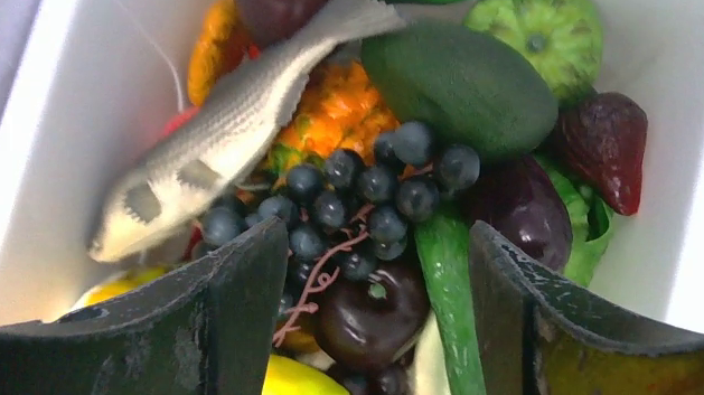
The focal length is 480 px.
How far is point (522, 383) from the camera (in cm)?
8.1
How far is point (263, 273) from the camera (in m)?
0.118
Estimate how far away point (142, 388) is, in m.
0.063
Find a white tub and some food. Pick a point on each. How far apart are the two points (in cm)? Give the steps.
White tub: at (698, 6), depth ≈ 21.3 cm
Food: at (454, 80), depth ≈ 19.8 cm
Gap in the image plane ≈ 11.7 cm
Depth gap = 21.3 − 19.8 = 1.5 cm
Straight-line distance = √(gap in the image plane² + depth gap²) = √(11.7² + 1.5²) = 11.8 cm
